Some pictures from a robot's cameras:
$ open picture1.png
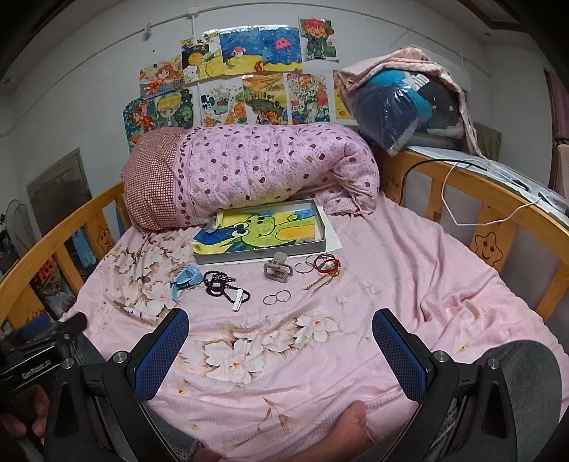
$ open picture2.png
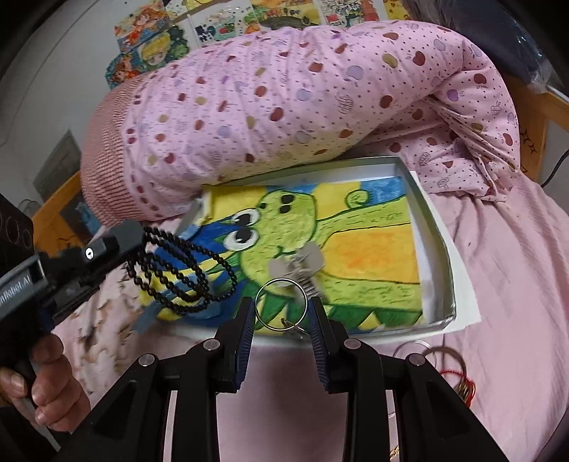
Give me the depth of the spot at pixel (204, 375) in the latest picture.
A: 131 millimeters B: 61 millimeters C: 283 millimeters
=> B
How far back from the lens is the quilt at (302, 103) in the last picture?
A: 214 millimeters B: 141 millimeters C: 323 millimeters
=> A
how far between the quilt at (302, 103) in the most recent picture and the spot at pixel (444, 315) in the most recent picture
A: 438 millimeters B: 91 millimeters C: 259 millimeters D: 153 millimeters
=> C
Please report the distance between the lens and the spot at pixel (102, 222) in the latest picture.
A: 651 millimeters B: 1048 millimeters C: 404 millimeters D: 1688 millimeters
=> C
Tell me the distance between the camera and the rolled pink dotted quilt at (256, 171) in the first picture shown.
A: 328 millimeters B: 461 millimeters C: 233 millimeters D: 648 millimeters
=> D
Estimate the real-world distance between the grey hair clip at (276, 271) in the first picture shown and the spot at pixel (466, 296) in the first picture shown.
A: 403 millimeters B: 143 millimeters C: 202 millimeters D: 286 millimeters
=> A
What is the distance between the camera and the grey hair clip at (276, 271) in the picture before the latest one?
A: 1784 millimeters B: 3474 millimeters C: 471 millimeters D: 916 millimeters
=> C
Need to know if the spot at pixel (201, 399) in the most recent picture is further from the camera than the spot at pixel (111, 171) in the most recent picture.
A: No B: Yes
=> A
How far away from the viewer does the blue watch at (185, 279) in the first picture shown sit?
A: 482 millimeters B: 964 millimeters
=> A
